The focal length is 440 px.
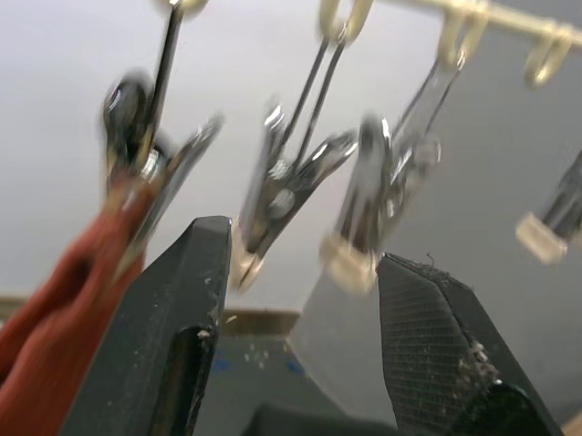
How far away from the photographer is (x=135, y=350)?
0.06 m

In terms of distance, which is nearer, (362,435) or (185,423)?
(362,435)

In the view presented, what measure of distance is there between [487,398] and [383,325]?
32 millimetres

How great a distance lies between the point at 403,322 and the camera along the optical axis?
0.290 ft

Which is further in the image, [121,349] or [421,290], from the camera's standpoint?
[421,290]

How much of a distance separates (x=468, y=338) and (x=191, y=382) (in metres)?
0.04

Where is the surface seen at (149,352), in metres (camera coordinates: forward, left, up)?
(0.061, 0.020, -0.019)

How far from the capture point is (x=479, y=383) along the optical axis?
6.5 centimetres

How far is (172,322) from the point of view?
0.07 meters

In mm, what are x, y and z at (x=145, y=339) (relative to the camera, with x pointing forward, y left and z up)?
(63, 21, -18)

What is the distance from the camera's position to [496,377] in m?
0.06

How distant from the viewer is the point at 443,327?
0.251 feet

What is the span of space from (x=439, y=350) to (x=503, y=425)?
0.01 meters

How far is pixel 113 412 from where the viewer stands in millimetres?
55

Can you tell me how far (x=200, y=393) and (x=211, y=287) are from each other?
0.056 feet

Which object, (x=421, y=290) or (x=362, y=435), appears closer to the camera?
(x=362, y=435)

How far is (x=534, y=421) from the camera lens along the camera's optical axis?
6.2 cm

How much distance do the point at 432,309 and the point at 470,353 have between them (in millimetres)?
13

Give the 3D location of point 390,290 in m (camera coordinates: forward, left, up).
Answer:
(0.097, -0.022, -0.016)

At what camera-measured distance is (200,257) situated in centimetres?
8.0
